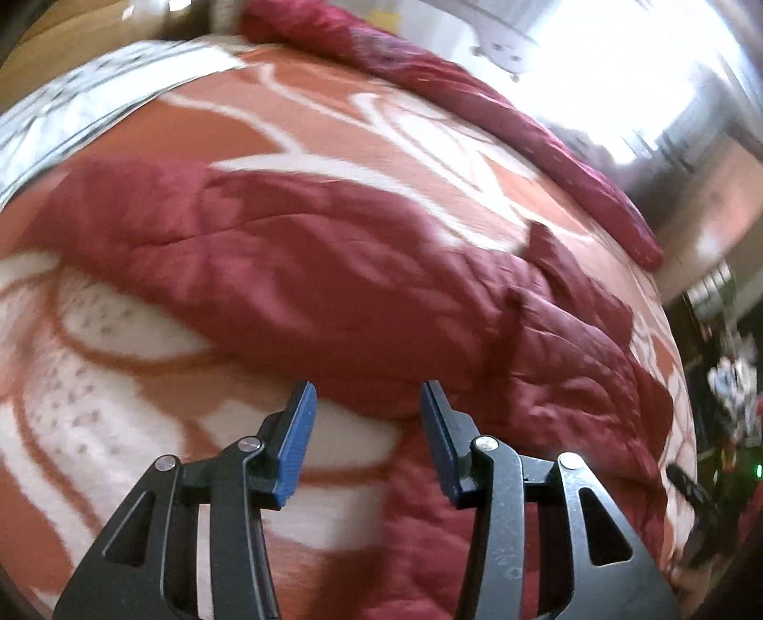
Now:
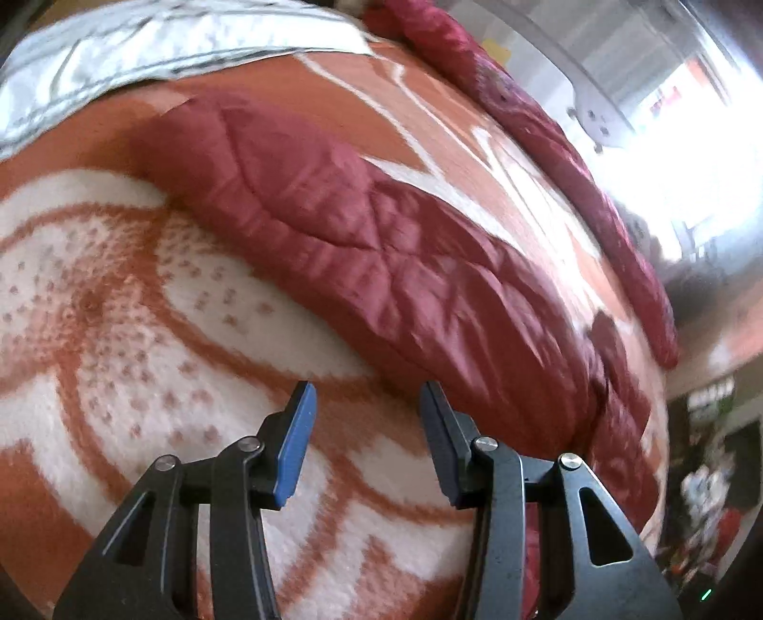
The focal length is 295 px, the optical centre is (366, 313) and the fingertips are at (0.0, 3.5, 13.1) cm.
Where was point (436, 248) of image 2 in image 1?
[255, 214]
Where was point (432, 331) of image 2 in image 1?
[233, 287]
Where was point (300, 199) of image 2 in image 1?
[132, 221]
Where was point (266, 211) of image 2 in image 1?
[111, 241]
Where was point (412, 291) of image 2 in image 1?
[221, 258]
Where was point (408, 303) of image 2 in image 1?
[217, 269]
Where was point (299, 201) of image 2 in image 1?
[131, 224]
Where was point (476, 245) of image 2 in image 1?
[294, 196]
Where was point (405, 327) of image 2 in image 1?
[214, 291]
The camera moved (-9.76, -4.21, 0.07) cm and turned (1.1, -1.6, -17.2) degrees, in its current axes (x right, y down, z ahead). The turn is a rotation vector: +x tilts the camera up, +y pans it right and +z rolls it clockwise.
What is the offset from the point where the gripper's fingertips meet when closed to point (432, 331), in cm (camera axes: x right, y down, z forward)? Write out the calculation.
Match in image 1: (233, 287)
Lens distortion: small
Without the rotation = (233, 287) rotated by (-1.1, 1.6, 17.2) degrees = (256, 257)
Parallax in x = 256 - 432 = -176 px
Pixels from centre = 256 - 366 = -110 px
Depth = (focal length * move right - pixels from centre * move ahead) / parallax = (295 * (-9.76) - (-110) * 0.07) / (-176) = (-2879.2 - (-7.7)) / (-176) = -2871.5 / (-176) = 16.3 cm
Right of the camera = (x - centre x) * depth / focal length = (432 - 366) * 16.3 / 295 = 3.6 cm
Down from the camera = (y - centre y) * depth / focal length = (331 - 313) * 16.3 / 295 = 1.0 cm
Offset = (right, down, depth) - fingertips = (3.6, 1.0, 16.3) - (0.0, 3.5, 13.1) = (3.6, -2.5, 3.2) cm
Between the fingers? no
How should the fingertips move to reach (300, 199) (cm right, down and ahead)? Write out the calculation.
Match in image 1: (132, 221)
Lens distortion: too large to triangulate
Depth by eye ≈ 16.1 cm
Right of the camera ≈ -3.9 cm
Down from the camera ≈ -6.7 cm
Offset = (right, down, depth) - fingertips = (-3.9, -6.7, 16.1) - (0.0, 3.5, 13.1) = (-3.9, -10.2, 3.0) cm
Between the fingers? no
